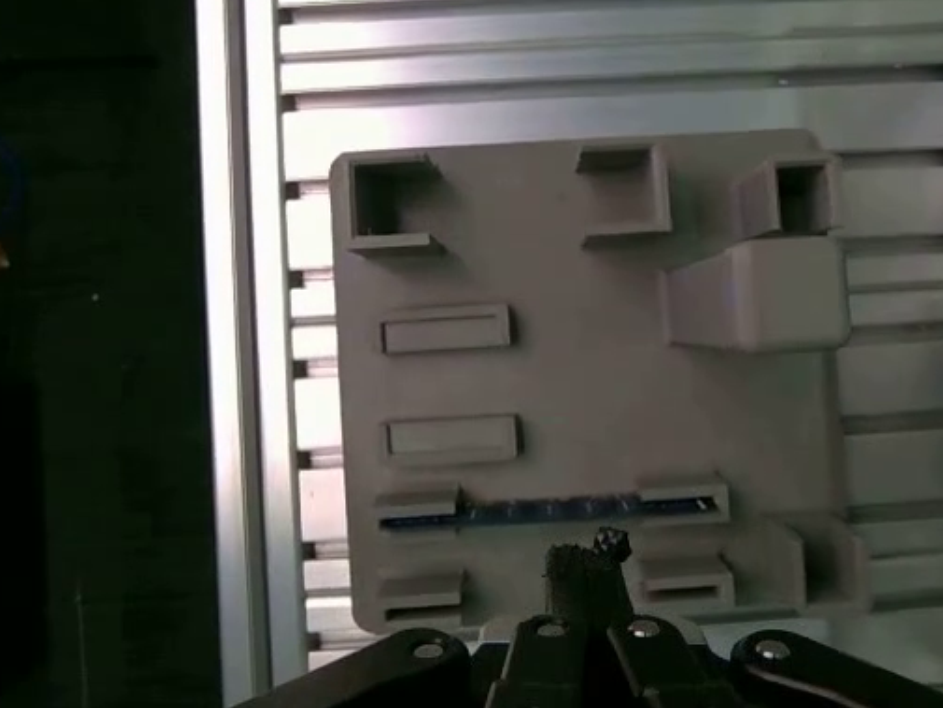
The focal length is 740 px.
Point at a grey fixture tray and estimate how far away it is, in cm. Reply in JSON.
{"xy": [591, 329], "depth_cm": 32.2}
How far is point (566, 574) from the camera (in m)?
0.147
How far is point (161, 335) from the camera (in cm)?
111.6
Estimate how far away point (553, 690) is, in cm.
9.0
